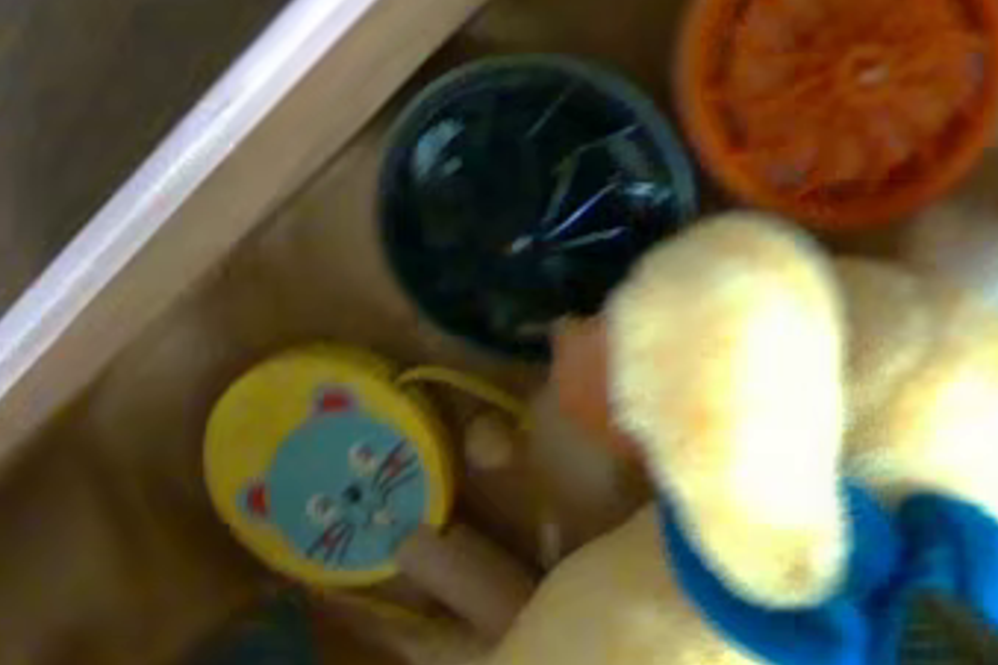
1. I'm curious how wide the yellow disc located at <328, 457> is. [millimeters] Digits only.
44
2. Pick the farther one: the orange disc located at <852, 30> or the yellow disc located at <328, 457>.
yellow disc
